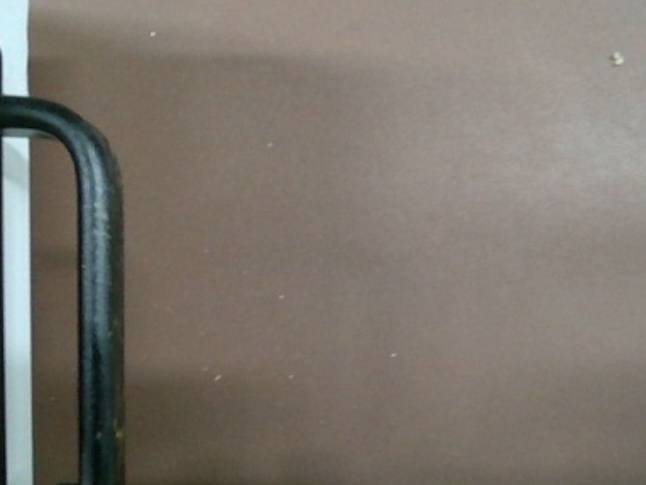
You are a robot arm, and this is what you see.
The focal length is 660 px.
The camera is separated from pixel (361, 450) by 28.9 cm.
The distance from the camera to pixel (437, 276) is 29.2 cm.
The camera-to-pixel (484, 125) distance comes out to 29.5 cm.
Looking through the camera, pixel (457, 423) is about 28.9 cm away.
